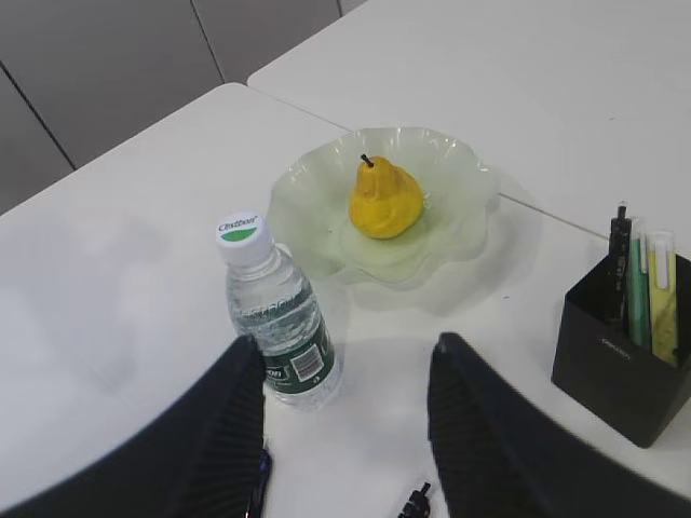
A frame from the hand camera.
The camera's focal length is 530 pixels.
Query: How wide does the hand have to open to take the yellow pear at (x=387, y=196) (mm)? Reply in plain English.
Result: The real-world width of the yellow pear at (x=387, y=196) is close to 71 mm.
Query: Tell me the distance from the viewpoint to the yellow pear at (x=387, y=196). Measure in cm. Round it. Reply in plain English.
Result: From where the picture was taken, the yellow pear at (x=387, y=196) is about 49 cm away.
